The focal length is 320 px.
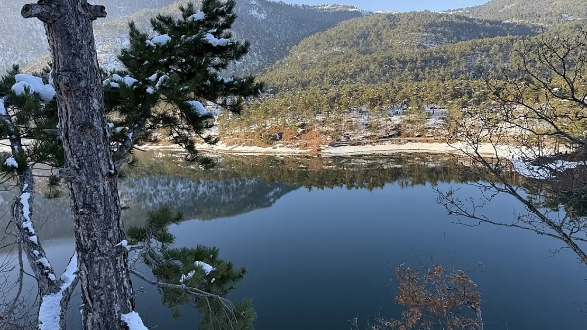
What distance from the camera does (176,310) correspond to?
2.86 meters

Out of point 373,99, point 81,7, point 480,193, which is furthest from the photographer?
point 373,99

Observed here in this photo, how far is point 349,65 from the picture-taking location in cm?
7994

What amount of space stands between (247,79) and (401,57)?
84.4 meters

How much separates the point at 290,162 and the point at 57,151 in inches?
1058

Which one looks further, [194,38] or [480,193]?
[480,193]

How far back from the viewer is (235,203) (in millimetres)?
17531

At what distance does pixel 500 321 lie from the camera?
6336mm

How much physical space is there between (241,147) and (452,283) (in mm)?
34991

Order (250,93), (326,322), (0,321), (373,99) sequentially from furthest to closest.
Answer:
(373,99)
(326,322)
(250,93)
(0,321)

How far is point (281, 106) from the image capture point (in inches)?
1714

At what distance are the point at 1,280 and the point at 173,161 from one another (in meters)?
26.7

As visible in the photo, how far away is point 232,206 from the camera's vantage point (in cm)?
1686

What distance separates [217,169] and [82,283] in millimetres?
26112

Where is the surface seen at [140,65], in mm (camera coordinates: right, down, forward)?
(-1574, -1026, 3271)

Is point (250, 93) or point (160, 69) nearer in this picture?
point (160, 69)

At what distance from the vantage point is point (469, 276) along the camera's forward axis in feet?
25.6

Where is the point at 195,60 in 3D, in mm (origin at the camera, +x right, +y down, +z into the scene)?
(-1180, -1253, 3812)

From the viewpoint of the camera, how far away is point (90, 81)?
1628 millimetres

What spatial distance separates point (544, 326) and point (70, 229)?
15.6 m

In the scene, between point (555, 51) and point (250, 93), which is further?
point (250, 93)

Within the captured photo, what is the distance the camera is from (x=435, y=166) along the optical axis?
78.3ft

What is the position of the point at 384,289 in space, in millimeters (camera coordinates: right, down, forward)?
(2170, 2986, 7586)
